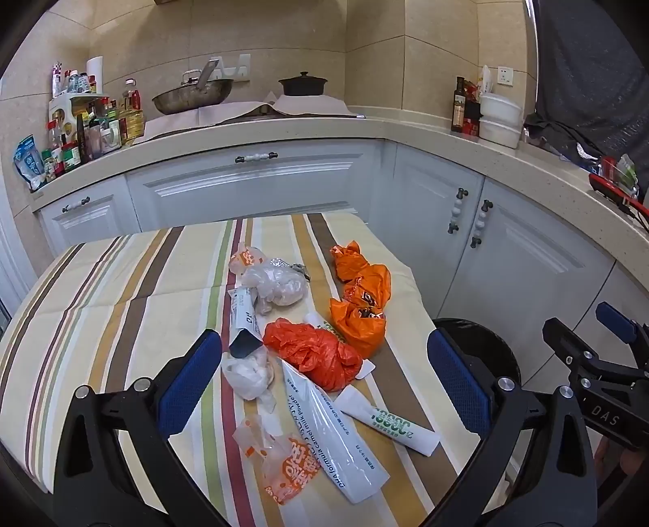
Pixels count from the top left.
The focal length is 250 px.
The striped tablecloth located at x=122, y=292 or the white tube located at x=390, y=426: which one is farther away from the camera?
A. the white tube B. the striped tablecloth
B
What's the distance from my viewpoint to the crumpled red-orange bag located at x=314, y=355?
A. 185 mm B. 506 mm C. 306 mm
A
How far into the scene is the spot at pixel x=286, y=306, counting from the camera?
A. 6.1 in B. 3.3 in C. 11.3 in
C
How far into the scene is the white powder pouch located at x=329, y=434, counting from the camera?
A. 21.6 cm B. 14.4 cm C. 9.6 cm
B
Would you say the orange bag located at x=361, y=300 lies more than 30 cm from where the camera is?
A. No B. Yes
A
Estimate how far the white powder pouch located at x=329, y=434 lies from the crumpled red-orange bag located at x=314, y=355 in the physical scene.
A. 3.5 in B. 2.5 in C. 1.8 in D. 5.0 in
B
